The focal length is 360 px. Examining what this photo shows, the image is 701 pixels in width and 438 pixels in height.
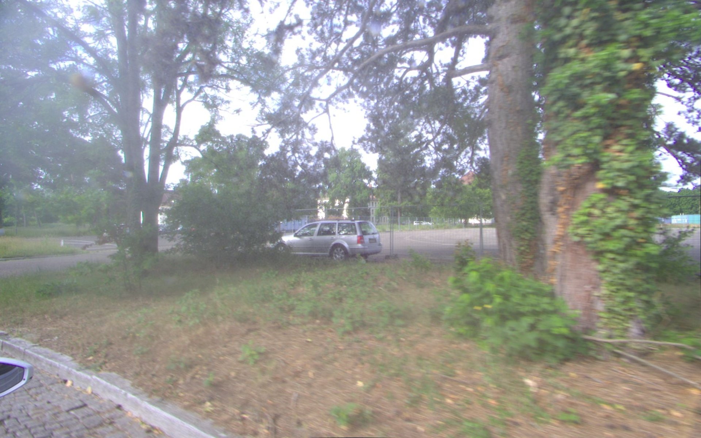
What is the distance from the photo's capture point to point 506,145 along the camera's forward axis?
543 centimetres

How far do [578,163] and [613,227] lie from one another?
0.55 metres

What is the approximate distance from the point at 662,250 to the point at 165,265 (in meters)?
9.80

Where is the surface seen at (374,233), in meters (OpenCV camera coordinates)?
(0.79, 0.25, 12.32)

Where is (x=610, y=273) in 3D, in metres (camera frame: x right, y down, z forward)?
(2.05, 0.36, 2.84)

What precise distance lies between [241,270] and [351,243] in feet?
12.4

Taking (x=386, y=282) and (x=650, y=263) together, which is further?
(x=386, y=282)

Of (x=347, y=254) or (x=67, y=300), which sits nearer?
(x=67, y=300)

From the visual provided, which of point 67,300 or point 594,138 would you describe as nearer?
point 594,138

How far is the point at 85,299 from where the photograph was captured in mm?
6167

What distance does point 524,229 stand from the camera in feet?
16.7

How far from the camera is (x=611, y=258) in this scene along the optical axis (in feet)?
9.42

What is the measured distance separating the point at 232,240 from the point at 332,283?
15.6 feet

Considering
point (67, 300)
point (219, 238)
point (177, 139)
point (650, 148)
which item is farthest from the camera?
point (177, 139)

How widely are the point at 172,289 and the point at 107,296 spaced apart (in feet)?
3.73

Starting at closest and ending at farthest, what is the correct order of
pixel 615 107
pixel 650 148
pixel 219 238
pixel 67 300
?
pixel 615 107 < pixel 650 148 < pixel 67 300 < pixel 219 238

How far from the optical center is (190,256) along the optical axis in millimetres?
10625

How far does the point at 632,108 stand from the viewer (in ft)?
8.91

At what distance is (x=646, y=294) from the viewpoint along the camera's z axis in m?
2.81

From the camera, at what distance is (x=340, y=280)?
6.87m

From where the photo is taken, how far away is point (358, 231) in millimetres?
11918

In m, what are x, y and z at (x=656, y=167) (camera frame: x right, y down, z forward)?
(2.26, -0.41, 2.66)

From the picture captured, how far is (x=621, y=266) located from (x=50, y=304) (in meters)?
7.77
